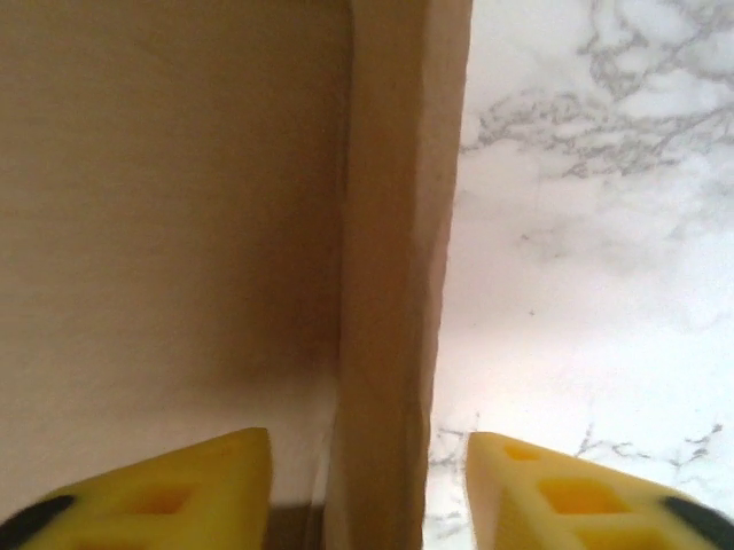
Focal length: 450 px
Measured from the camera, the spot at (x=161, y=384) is 10.9 cm away.
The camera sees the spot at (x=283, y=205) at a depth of 11.0 cm.
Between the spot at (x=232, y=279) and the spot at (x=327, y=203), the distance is 3.0 cm.
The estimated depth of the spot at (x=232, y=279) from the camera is 11.0 cm.
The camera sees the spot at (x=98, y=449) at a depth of 10.8 cm.
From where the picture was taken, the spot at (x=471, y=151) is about 12.0 cm away.
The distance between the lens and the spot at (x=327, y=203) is 11.2 cm.
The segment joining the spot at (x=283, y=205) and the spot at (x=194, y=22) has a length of 4.5 cm.
